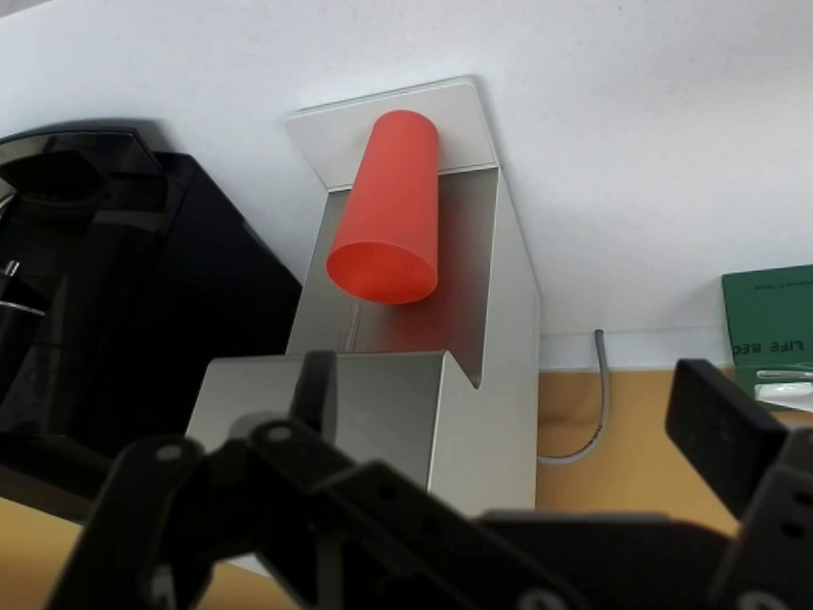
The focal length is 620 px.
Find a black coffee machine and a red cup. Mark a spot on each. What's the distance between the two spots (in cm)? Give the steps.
Black coffee machine: pixel (121, 285), depth ≈ 57.1 cm
Red cup: pixel (381, 259), depth ≈ 47.4 cm
Difference across the image ≈ 24.1 cm
Depth difference = 57.1 − 47.4 = 9.7 cm
Total distance = √(difference across the image² + depth difference²) = √(24.1² + 9.7²) = 26.0 cm
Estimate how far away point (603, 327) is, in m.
0.822
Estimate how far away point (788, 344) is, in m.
0.628
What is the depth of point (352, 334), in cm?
53.5
